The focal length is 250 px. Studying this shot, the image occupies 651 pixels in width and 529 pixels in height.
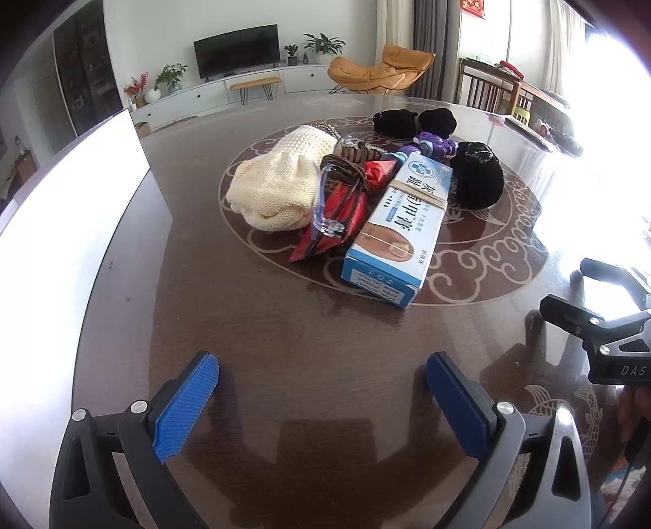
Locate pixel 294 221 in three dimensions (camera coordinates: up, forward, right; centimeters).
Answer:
(3.5, 14.5, -1.5)

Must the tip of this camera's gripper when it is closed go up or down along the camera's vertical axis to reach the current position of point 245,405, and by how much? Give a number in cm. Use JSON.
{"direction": "down", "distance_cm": 2.3}

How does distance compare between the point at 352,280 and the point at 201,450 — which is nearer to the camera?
the point at 201,450

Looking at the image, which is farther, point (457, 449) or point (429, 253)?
point (429, 253)

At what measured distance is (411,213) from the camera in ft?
0.463

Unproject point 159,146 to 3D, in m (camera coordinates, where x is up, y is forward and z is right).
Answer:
(0.238, 0.325, -0.280)

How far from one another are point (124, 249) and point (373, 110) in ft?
1.377

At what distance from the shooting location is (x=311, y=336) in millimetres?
125

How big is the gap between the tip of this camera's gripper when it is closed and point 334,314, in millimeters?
19

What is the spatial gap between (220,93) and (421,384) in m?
2.877

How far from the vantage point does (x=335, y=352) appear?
12.0 cm

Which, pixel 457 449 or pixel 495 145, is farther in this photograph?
pixel 495 145

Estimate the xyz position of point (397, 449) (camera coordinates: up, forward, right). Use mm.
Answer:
(-75, 90, 35)

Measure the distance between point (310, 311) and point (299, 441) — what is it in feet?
0.220

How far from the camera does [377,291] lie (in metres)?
0.130

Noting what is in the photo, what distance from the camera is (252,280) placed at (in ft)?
0.481

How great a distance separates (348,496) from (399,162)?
236mm

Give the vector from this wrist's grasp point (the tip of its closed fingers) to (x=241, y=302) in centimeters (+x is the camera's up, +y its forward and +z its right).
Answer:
(2.3, 0.7, -4.4)

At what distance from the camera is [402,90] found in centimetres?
150.5

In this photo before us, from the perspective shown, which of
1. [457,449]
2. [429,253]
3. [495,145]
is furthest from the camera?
[495,145]

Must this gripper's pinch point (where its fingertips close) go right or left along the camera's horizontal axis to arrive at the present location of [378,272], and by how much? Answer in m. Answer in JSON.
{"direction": "right", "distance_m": 0.029}

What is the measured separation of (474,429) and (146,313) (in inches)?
7.15

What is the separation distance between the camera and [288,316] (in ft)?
0.433

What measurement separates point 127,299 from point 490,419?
0.212 metres

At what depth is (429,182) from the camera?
0.532ft

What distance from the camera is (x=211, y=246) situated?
0.166 meters

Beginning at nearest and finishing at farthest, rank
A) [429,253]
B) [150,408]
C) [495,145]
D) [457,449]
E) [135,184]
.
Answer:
1. [150,408]
2. [457,449]
3. [429,253]
4. [135,184]
5. [495,145]
